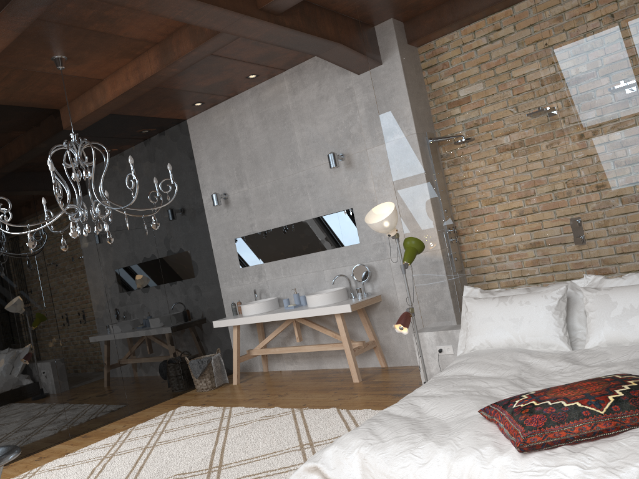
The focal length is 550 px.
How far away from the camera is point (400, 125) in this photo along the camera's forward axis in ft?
15.3

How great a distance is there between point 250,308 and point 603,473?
15.4 feet

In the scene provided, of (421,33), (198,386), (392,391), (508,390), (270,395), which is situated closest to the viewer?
(508,390)

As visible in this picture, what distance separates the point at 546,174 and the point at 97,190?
15.1 feet

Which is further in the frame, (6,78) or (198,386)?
(198,386)

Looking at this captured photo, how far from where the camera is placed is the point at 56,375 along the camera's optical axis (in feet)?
17.8

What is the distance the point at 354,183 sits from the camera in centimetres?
576

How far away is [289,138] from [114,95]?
1887 mm

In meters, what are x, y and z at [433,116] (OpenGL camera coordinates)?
(0.92, 0.99, -4.47)

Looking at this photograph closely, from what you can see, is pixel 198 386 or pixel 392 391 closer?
pixel 392 391

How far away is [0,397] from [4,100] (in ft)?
9.22

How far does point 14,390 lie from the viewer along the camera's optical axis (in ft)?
16.7

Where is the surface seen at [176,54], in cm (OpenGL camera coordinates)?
(-120, 156, -467)

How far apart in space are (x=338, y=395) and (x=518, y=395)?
281 cm

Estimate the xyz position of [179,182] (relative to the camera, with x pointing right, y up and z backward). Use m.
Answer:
(-1.77, 0.72, -6.99)

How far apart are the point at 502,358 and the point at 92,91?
456 cm

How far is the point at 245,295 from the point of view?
692 centimetres

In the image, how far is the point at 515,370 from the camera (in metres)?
3.22

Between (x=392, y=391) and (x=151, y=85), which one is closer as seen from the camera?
(x=392, y=391)

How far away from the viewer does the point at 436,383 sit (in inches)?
128

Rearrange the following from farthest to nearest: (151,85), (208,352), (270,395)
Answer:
(208,352), (270,395), (151,85)

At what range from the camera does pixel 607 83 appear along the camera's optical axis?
3.69 meters

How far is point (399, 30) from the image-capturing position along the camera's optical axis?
180 inches
